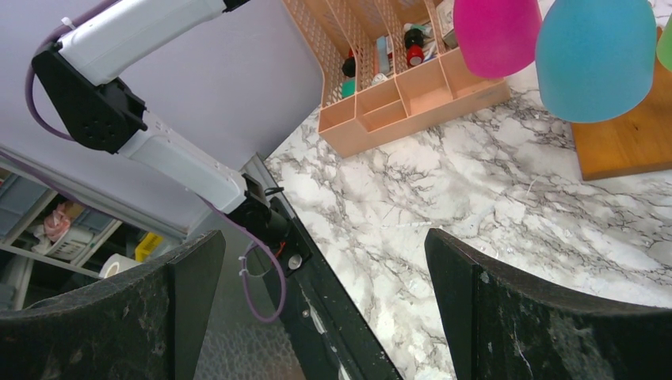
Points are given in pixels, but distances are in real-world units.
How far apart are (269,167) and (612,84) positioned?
27.46 inches

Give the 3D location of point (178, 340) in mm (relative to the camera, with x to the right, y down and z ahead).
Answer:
(-49, 46, 106)

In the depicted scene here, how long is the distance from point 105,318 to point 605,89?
13.20 inches

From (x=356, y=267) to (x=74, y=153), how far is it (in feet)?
2.032

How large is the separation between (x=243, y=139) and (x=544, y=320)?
859 mm

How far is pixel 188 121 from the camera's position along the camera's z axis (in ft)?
2.544

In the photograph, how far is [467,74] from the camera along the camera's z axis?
589mm

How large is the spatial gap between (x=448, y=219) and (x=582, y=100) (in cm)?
26.8

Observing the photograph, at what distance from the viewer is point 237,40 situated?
734 mm

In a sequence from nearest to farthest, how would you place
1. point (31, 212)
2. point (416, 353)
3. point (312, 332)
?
point (416, 353) → point (312, 332) → point (31, 212)

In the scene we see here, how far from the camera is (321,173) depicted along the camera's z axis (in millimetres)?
727

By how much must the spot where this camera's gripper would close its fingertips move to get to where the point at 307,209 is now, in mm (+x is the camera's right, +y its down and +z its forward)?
(-57, 16, 548)

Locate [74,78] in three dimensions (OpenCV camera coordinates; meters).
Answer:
(-0.292, -0.126, 0.377)

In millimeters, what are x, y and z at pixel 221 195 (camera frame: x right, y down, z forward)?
(-187, 5, 550)

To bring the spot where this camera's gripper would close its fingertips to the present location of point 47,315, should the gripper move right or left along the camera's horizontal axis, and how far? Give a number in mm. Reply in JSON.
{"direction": "left", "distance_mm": 46}

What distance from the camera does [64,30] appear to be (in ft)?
1.245

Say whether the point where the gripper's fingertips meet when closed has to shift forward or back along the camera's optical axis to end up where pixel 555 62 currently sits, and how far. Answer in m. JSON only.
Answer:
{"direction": "forward", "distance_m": 0.121}

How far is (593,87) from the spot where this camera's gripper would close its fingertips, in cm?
25.3

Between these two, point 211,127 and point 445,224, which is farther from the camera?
point 211,127

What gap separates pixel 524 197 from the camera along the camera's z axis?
1.531ft

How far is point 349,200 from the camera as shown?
644mm

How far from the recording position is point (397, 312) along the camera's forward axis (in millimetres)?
489

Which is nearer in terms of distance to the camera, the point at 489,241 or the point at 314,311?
the point at 489,241

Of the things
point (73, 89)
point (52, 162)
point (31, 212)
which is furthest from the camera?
point (31, 212)

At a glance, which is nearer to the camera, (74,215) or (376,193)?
(376,193)

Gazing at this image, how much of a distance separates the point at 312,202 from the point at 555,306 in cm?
64.1

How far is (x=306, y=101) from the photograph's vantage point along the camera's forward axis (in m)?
0.888
